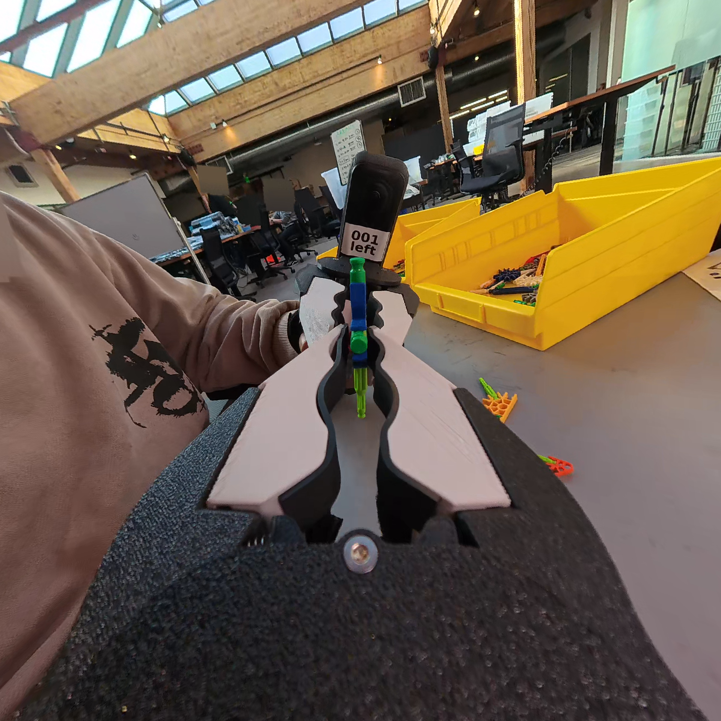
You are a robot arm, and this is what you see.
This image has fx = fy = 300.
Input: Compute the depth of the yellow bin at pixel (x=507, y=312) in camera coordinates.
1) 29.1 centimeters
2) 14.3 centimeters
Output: 1) 29.1 centimeters
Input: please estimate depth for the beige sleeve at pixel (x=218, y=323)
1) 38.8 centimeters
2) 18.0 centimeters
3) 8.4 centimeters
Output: 1) 38.8 centimeters
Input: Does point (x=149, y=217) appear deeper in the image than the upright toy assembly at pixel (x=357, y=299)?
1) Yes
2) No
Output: 1) Yes
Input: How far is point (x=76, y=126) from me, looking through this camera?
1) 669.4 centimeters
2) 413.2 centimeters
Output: 2) 413.2 centimeters
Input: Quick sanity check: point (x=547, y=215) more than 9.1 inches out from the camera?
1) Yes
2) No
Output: 1) Yes
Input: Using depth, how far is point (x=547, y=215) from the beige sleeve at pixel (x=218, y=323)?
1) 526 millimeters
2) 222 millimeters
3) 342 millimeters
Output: 1) 526 millimeters
